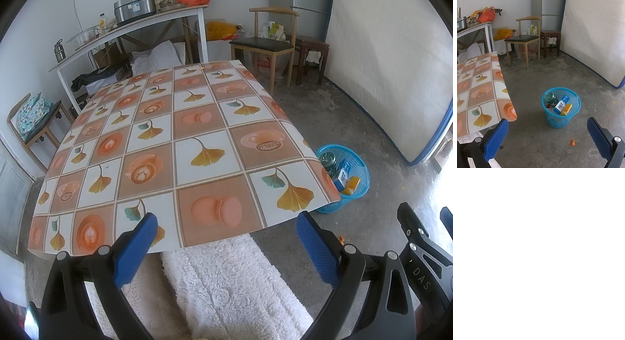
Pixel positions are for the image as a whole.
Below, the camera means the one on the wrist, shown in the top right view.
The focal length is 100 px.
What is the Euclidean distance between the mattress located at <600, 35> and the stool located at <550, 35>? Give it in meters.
0.743m.
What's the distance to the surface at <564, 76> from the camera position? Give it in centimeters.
119.1cm.
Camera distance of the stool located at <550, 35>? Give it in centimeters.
138.6cm.
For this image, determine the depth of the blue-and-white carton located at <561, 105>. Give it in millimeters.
571mm.
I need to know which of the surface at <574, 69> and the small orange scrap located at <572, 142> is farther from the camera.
The surface at <574, 69>.
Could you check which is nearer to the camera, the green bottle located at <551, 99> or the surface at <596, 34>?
The green bottle located at <551, 99>.
